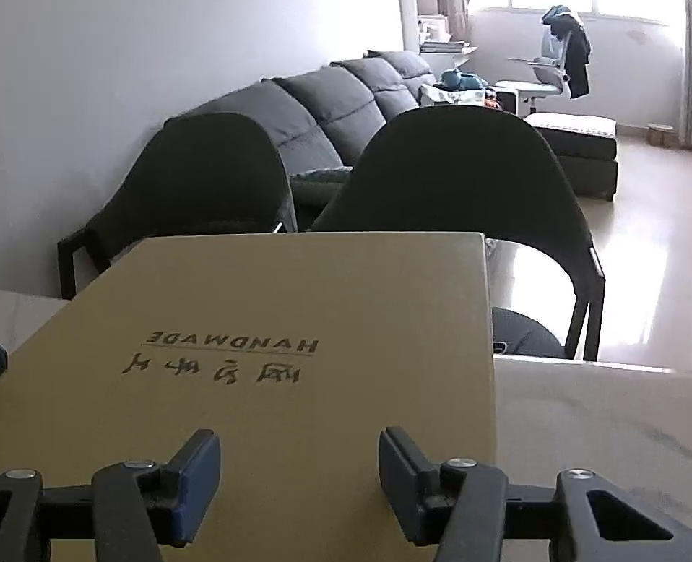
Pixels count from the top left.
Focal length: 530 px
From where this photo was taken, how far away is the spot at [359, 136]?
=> Roughly 2.085 metres from the viewpoint.
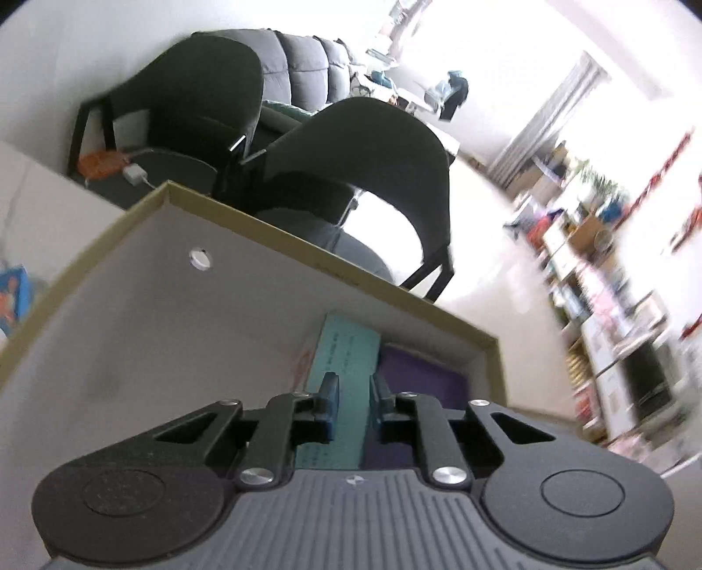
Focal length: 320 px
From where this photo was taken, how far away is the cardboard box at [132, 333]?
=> Roughly 0.190 metres from the viewpoint.
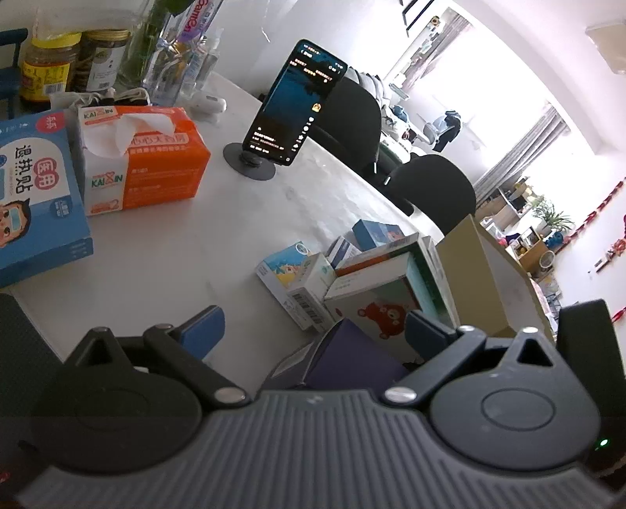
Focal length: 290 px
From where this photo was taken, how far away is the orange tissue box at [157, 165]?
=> Roughly 0.225 metres from the viewpoint.
